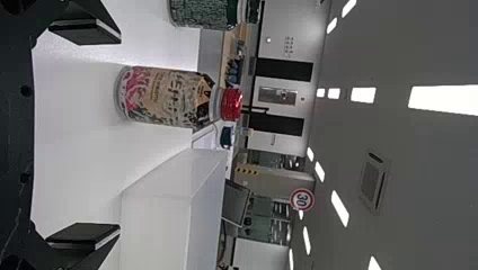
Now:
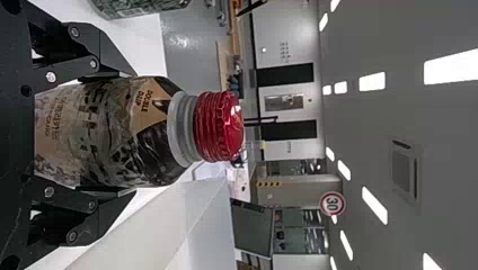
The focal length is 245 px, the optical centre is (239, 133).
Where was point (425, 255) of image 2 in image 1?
[372, 258]
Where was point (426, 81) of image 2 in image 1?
[410, 104]
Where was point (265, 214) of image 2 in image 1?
[242, 192]
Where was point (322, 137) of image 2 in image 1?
[307, 137]
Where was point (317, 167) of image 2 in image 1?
[295, 164]
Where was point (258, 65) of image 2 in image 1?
[260, 54]
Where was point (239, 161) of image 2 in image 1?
[228, 143]
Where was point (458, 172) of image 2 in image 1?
[416, 191]
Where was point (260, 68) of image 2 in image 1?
[262, 57]
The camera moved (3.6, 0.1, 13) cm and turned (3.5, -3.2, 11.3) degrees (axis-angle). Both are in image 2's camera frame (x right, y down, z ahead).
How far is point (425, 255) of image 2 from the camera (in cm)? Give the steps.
Same point in image 1: (372, 258)
Lens distortion: small
Corrected for the turn = (372, 258) rotated by (-3.5, 3.2, -11.3) degrees = (420, 250)
Parallax in x = 420 - 425 = -5 px, too small to triangulate
Estimated depth ≈ 299.3 cm
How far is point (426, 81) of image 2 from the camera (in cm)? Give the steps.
Same point in image 1: (410, 104)
Lens distortion: small
Corrected for the turn = (410, 104) rotated by (-3.5, 3.2, -11.3) degrees = (421, 83)
Parallax in x = 421 - 426 = -5 px, too small to triangulate
Estimated depth ≈ 275.3 cm
